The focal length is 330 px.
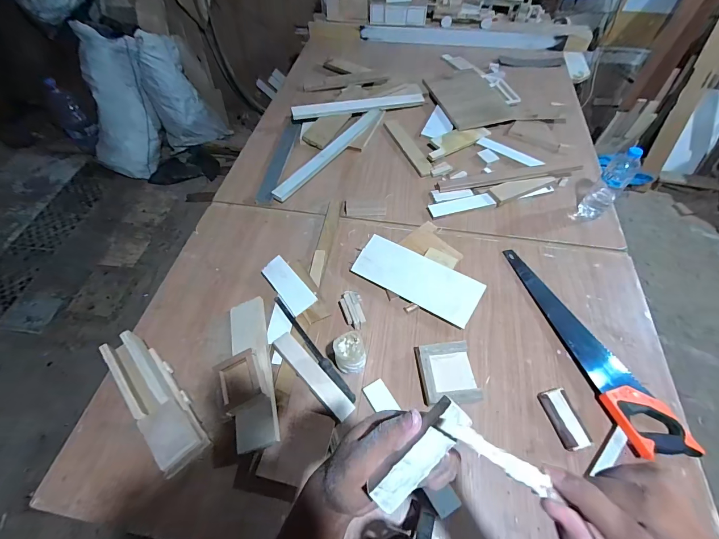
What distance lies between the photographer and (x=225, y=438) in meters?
0.644

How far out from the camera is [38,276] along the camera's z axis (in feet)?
6.137

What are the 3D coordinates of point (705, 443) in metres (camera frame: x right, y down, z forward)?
(1.387, 0.699, 1.323)

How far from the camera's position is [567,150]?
3.712 feet

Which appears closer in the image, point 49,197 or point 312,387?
point 312,387

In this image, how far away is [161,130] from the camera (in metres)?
2.222

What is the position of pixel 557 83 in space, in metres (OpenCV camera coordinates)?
(0.790, -0.743, 1.313)

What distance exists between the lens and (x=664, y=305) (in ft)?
5.391

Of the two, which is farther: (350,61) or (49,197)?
(49,197)

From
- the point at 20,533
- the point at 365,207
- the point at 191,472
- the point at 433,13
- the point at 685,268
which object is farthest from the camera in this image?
the point at 685,268

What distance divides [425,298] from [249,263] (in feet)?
1.548

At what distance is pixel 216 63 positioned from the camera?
7.590 feet

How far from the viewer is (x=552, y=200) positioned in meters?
0.999

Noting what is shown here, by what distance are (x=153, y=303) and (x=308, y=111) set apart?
82.9cm

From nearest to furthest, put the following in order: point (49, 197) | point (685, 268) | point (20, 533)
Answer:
point (20, 533)
point (685, 268)
point (49, 197)

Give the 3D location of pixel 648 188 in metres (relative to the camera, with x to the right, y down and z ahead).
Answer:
(1.820, -0.513, 2.074)

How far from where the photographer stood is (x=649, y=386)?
2.302 ft

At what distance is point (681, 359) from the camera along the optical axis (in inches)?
57.87

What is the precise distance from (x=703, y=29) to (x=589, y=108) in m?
0.591

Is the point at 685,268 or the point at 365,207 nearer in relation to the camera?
the point at 365,207

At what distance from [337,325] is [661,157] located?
245.7 centimetres

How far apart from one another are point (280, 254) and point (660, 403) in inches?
35.47

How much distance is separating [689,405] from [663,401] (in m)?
1.096
